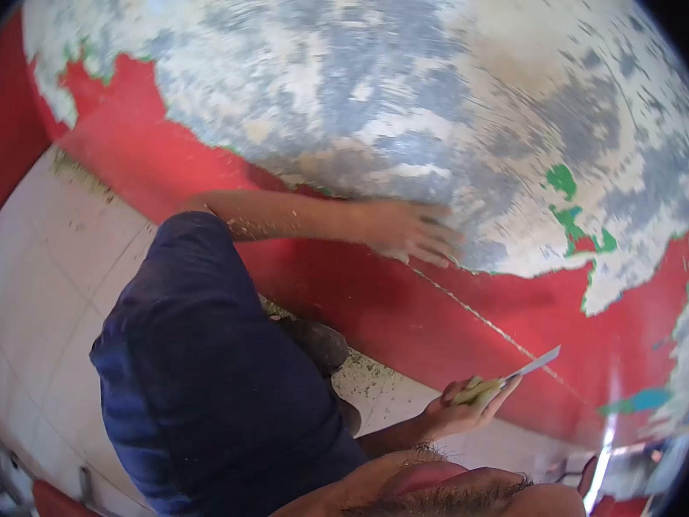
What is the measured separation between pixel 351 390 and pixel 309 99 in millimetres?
940

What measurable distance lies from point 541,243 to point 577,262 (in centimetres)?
7.7

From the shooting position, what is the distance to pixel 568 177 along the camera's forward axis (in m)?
0.21

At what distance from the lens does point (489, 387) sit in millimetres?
297

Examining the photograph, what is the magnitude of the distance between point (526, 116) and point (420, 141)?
0.423ft

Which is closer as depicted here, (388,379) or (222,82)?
(222,82)

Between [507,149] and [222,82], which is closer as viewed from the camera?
[507,149]

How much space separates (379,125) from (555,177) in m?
0.22

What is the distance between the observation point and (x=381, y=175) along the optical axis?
1.117 ft

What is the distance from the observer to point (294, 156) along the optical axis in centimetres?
37.1

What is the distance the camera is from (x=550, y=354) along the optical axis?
27.2 centimetres

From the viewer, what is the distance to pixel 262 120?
13.05 inches

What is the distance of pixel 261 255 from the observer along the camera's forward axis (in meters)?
0.90

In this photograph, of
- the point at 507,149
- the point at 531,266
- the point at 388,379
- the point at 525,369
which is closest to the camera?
the point at 507,149

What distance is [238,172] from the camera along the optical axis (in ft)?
1.49

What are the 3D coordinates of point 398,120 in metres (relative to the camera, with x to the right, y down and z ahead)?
(0.062, -0.156, 0.266)

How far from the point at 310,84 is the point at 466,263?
1.121ft

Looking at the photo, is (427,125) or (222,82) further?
(222,82)

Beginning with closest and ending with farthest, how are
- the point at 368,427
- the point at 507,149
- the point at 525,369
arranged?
1. the point at 507,149
2. the point at 525,369
3. the point at 368,427

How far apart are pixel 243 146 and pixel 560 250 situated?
512mm

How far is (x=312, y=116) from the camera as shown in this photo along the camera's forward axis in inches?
11.87

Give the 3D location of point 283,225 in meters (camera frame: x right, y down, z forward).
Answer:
(-0.079, -0.043, 0.341)

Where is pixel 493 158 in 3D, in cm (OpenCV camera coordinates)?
(16.8, -11.3, 24.9)
